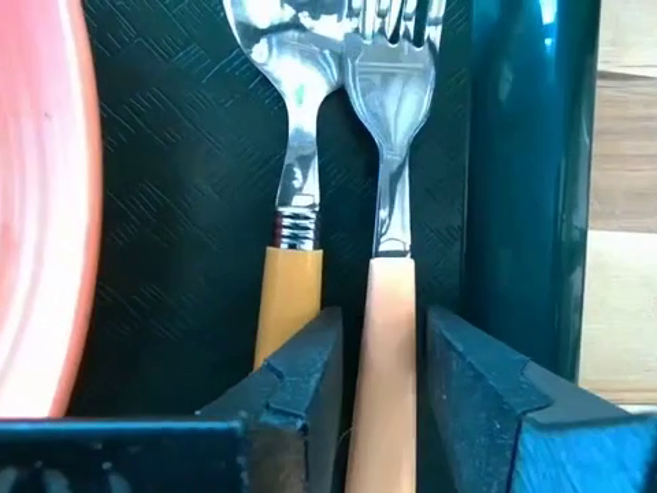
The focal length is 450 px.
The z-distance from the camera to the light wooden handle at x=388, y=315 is 10 cm.
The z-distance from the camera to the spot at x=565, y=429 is 5 cm.
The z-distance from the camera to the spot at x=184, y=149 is 11 cm.
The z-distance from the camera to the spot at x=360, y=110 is 10 cm.
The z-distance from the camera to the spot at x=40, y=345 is 10 cm.
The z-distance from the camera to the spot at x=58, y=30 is 8 cm.
